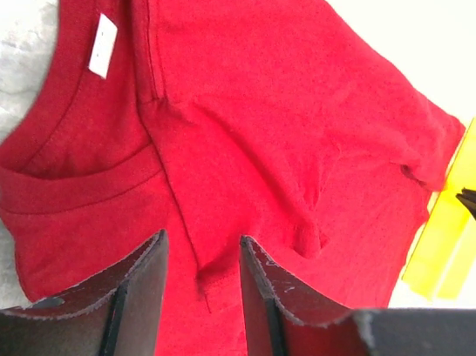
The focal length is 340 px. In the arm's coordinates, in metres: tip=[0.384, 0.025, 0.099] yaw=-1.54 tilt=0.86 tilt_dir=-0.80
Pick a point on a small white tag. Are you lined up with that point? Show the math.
Small white tag: pixel (106, 33)
Where the gripper would land if lowered straight down: (120, 194)
Error right in the picture ~ -0.003 m
Error up in the picture ~ 0.089 m
Picture right, in the arm's axes = (cos(yaw), sin(yaw)) = (cos(-1.54), sin(-1.54)) = (0.031, -1.000)
Picture up, in the arm's axes = (-sin(yaw), cos(yaw)) = (1.000, 0.031)
Move = error right * picture right + error up * picture up = -0.003 * (0.031, -1.000) + 0.089 * (1.000, 0.031) = (0.089, 0.006) m
New position = tip + move = (0.384, 0.025) + (0.089, 0.006) = (0.473, 0.031) m
Length of the move = sqrt(0.089**2 + 0.006**2) = 0.089 m
Lined up (within 0.02 m)? 0.089 >= 0.02, so no
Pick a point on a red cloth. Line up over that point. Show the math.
Red cloth: pixel (244, 116)
Where the gripper would land if lowered straight down: (120, 194)
Error right in the picture ~ 0.094 m
Error up in the picture ~ 0.043 m
Picture right, in the arm's axes = (cos(yaw), sin(yaw)) = (cos(-1.54), sin(-1.54)) = (0.031, -1.000)
Picture up, in the arm's axes = (-sin(yaw), cos(yaw)) = (1.000, 0.031)
Move = error right * picture right + error up * picture up = 0.094 * (0.031, -1.000) + 0.043 * (1.000, 0.031) = (0.046, -0.093) m
New position = tip + move = (0.384, 0.025) + (0.046, -0.093) = (0.430, -0.068) m
Length of the move = sqrt(0.046**2 + (-0.093)**2) = 0.104 m
Lined up before moving (within 0.02 m)? 0.104 >= 0.02, so no
